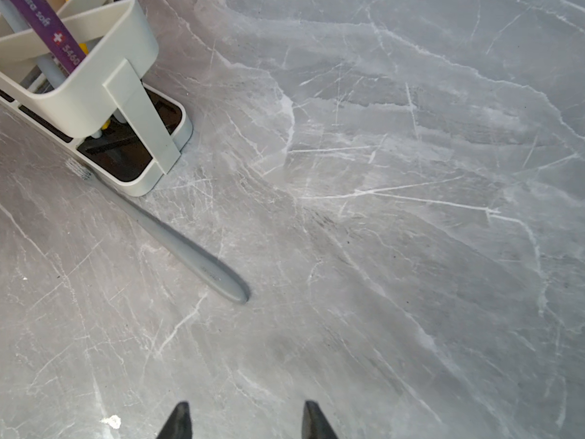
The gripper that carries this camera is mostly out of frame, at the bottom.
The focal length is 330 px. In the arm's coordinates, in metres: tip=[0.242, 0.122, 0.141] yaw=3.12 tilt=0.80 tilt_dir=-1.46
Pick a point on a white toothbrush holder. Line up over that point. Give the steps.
White toothbrush holder: pixel (93, 96)
Where the gripper would land: (273, 382)
Error right in the image ≈ -0.090 m
Error up in the image ≈ 0.139 m
Image right, in the arm's axes = (cos(yaw), sin(yaw)) = (cos(3.12), sin(3.12)) = (-1.000, 0.022)
Image up, in the arm's axes = (-sin(yaw), cos(yaw)) = (-0.022, -1.000)
Move = error right × image right + error up × image up = -0.090 × (-1.000, 0.022) + 0.139 × (-0.022, -1.000) = (0.087, -0.141) m
New position = tip + move = (0.242, 0.122) + (0.087, -0.141) = (0.329, -0.019) m
Length of the move = √(0.087² + (-0.141)²) = 0.166 m
Lined up before the move (within 0.02 m)? 0.166 ≥ 0.02, so no
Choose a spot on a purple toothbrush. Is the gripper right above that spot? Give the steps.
Purple toothbrush: pixel (28, 6)
Where the gripper would land: (273, 382)
Error right in the image ≈ -0.109 m
Error up in the image ≈ 0.165 m
Image right, in the arm's axes = (cos(yaw), sin(yaw)) = (cos(3.12), sin(3.12)) = (-1.000, 0.022)
Image up, in the arm's axes = (-sin(yaw), cos(yaw)) = (-0.022, -1.000)
Move = error right × image right + error up × image up = -0.109 × (-1.000, 0.022) + 0.165 × (-0.022, -1.000) = (0.105, -0.167) m
New position = tip + move = (0.242, 0.122) + (0.105, -0.167) = (0.347, -0.045) m
Length of the move = √(0.105² + (-0.167)²) = 0.197 m
Lined up (within 0.02 m)? 0.197 ≥ 0.02, so no
